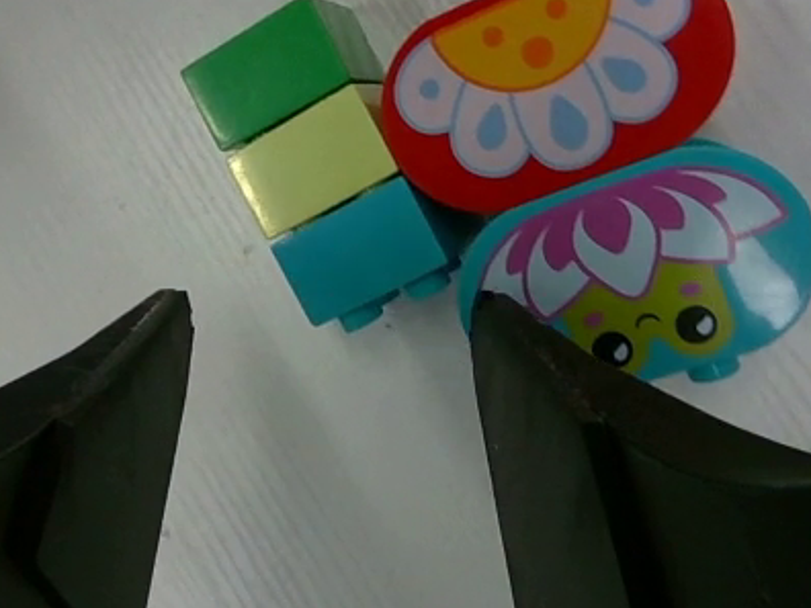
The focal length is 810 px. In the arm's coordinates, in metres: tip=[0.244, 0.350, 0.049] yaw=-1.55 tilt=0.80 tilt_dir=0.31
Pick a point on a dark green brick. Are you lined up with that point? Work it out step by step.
Dark green brick: pixel (308, 50)
Spot straight below the gripper: (345, 294)
Error right in the picture: about -0.007 m
Error up in the picture: about 0.048 m
Picture right, in the arm's axes = (cos(yaw), sin(yaw)) = (cos(-1.55), sin(-1.55)) = (0.021, -1.000)
Picture up, in the arm's axes = (-sin(yaw), cos(yaw)) = (1.000, 0.021)
Move = error right * picture right + error up * picture up = -0.007 * (0.021, -1.000) + 0.048 * (1.000, 0.021) = (0.048, 0.008) m
Target = tip + move = (0.244, 0.350) + (0.048, 0.008) = (0.292, 0.358) m
Distance to move = sqrt(0.048^2 + 0.008^2) = 0.049 m
Lined up (within 0.02 m)? 0.049 >= 0.02, so no
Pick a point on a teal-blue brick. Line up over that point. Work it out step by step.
Teal-blue brick: pixel (381, 244)
Spot straight below the gripper: (345, 294)
Error right in the picture: about 0.007 m
Error up in the picture: about 0.010 m
Picture right, in the arm's axes = (cos(yaw), sin(yaw)) = (cos(-1.55), sin(-1.55)) = (0.021, -1.000)
Picture up, in the arm's axes = (-sin(yaw), cos(yaw)) = (1.000, 0.021)
Move = error right * picture right + error up * picture up = 0.007 * (0.021, -1.000) + 0.010 * (1.000, 0.021) = (0.010, -0.007) m
Target = tip + move = (0.244, 0.350) + (0.010, -0.007) = (0.254, 0.343) m
Distance to move = sqrt(0.010^2 + (-0.007)^2) = 0.012 m
Already lined up (within 0.02 m)? 0.012 < 0.02, so yes
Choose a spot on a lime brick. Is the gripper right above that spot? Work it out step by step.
Lime brick: pixel (322, 156)
Spot straight below the gripper: (345, 294)
Error right in the picture: about -0.004 m
Error up in the picture: about 0.027 m
Picture right, in the arm's axes = (cos(yaw), sin(yaw)) = (cos(-1.55), sin(-1.55)) = (0.021, -1.000)
Picture up, in the arm's axes = (-sin(yaw), cos(yaw)) = (1.000, 0.021)
Move = error right * picture right + error up * picture up = -0.004 * (0.021, -1.000) + 0.027 * (1.000, 0.021) = (0.027, 0.005) m
Target = tip + move = (0.244, 0.350) + (0.027, 0.005) = (0.271, 0.355) m
Distance to move = sqrt(0.027^2 + 0.005^2) = 0.027 m
Lined up (within 0.02 m)? 0.027 >= 0.02, so no
